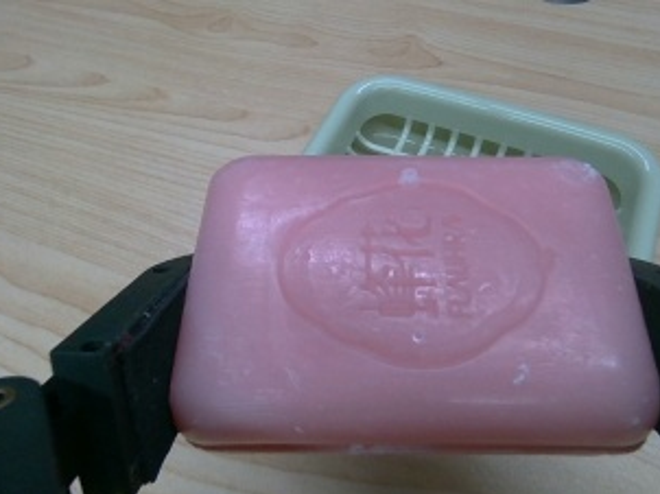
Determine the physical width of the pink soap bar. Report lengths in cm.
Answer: ~4.8 cm
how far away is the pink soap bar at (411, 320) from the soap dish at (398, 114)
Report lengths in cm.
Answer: ~13.7 cm
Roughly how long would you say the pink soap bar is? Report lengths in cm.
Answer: ~7.2 cm
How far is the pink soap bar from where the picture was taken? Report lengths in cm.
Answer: ~7.2 cm
